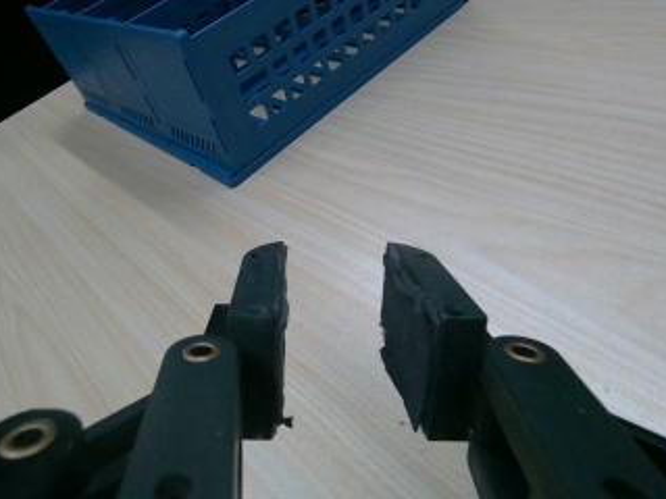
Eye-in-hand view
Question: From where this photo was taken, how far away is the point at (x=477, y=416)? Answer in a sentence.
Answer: Relative to the camera, the point at (x=477, y=416) sits at a depth of 7.5 centimetres.

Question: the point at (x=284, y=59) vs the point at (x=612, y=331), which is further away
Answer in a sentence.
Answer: Of the point at (x=284, y=59) and the point at (x=612, y=331), the one farther from the camera is the point at (x=284, y=59).

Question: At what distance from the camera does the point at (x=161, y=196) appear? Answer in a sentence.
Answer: Relative to the camera, the point at (x=161, y=196) sits at a depth of 28.9 centimetres.

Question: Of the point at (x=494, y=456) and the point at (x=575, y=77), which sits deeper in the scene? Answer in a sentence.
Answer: Between the point at (x=575, y=77) and the point at (x=494, y=456), the one that lies farther from the camera is the point at (x=575, y=77).

